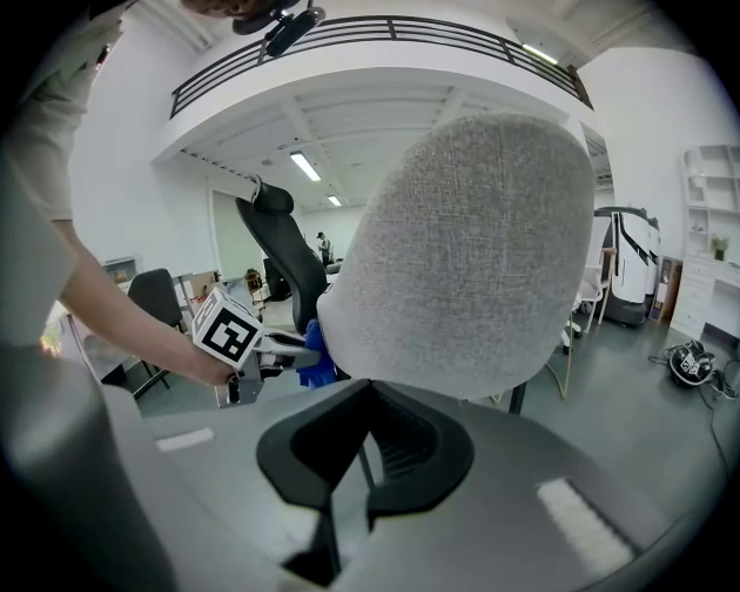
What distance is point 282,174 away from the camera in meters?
3.331

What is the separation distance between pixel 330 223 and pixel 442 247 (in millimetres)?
5502

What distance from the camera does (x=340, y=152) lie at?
2795 mm

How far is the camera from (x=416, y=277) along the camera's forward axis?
0.415 feet

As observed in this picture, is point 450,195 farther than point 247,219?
No

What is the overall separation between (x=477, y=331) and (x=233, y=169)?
174.85 inches

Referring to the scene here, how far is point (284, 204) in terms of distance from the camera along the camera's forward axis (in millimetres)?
834

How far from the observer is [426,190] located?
0.320ft

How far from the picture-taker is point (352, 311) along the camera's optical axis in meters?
0.176

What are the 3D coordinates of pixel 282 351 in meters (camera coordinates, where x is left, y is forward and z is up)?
(0.128, 0.239, -0.082)

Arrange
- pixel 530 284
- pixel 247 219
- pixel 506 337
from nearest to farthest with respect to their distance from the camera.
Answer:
1. pixel 530 284
2. pixel 506 337
3. pixel 247 219

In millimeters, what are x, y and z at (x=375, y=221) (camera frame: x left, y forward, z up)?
(-4, 121, 53)

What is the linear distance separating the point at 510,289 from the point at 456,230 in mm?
61

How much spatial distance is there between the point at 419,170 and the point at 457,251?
0.186ft

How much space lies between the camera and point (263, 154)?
7.749 feet

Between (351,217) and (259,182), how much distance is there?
189.59 inches

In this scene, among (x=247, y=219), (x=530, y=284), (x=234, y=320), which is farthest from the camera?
(x=247, y=219)

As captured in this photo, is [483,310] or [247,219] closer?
[483,310]

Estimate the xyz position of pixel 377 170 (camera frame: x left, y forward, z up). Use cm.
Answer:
(-18.6, 383.5, 307.0)

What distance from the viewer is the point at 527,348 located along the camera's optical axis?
13.6cm

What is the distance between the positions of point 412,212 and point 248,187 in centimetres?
492.4

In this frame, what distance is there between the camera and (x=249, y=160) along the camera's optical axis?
2410 mm

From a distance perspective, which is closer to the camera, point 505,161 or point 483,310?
point 505,161
